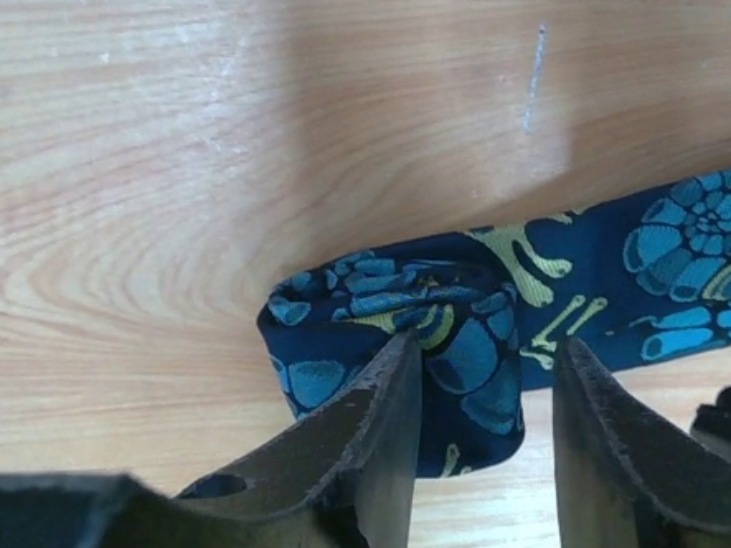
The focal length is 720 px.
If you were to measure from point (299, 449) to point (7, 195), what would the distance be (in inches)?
3.90

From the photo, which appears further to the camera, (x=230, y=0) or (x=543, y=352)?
(x=543, y=352)

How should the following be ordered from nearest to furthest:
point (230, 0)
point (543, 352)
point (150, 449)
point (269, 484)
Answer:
point (269, 484), point (230, 0), point (543, 352), point (150, 449)

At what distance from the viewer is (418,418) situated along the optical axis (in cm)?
13.8

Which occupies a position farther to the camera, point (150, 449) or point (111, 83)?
point (150, 449)

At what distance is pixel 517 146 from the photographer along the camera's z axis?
15.3cm

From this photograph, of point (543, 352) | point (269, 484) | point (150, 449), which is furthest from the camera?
point (150, 449)

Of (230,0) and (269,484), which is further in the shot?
(230,0)

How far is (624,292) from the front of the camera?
0.157m

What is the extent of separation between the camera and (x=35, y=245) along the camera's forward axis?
16.2 centimetres

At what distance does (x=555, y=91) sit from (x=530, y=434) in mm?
94

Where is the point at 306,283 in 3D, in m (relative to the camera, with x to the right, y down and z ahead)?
(-0.012, 0.002, 0.158)

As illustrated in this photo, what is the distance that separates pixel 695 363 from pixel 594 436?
11.0 centimetres

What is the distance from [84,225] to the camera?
0.526ft

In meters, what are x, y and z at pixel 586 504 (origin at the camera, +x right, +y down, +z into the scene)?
(0.029, 0.031, 0.091)

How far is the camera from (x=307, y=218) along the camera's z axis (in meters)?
0.160

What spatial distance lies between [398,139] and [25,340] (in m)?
0.094

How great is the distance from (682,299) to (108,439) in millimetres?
142

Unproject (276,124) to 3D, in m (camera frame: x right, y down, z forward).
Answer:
(-0.017, -0.030, 0.151)

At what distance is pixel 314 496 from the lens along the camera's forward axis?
2.83 inches

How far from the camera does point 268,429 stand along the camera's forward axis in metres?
0.186

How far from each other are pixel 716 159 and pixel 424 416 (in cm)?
8.9

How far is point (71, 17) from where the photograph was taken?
14.1 centimetres
